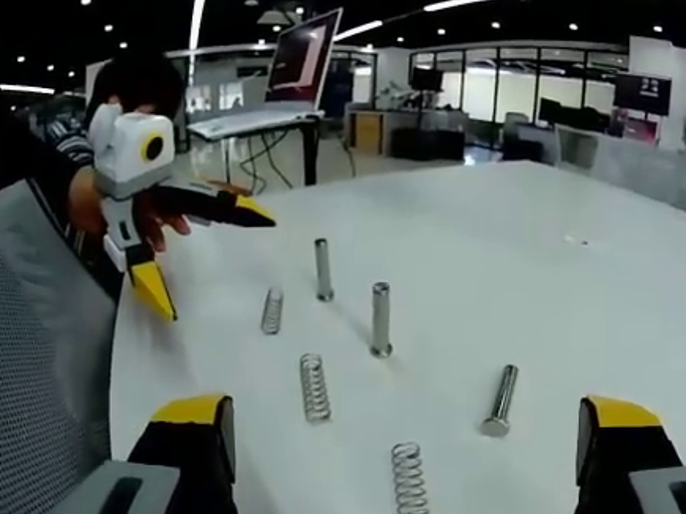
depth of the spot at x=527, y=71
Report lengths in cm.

The depth is 402.6 centimeters.

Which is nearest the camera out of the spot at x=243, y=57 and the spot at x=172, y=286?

The spot at x=172, y=286 is in front.

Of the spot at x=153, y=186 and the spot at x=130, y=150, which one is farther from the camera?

The spot at x=153, y=186 is the more distant one.

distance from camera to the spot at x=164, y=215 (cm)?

Estimated at 30.4 centimeters.

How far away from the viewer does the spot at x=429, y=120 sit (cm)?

The depth is 466.2 centimeters.

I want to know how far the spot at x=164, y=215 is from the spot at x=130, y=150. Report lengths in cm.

My estimate is 8.7 centimeters.

